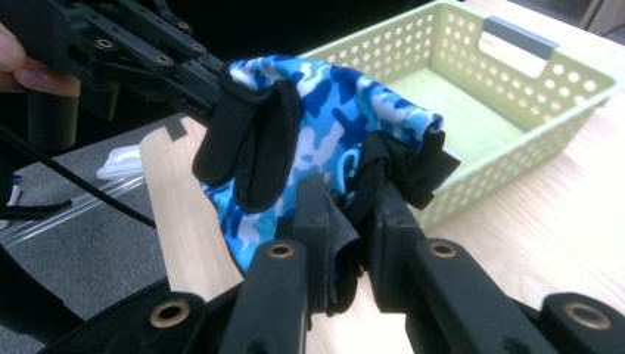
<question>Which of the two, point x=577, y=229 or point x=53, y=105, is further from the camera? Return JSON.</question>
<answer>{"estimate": "point x=577, y=229"}</answer>
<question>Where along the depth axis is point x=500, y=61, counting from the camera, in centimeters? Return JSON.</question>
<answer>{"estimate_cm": 33.8}</answer>
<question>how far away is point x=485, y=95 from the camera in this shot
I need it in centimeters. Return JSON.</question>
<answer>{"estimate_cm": 37.0}</answer>
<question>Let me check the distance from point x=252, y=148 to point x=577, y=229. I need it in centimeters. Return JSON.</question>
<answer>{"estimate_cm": 28.4}</answer>
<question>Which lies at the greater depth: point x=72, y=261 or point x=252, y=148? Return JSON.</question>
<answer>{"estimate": "point x=72, y=261"}</answer>
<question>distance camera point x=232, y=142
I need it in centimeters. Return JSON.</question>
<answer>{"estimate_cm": 14.9}</answer>
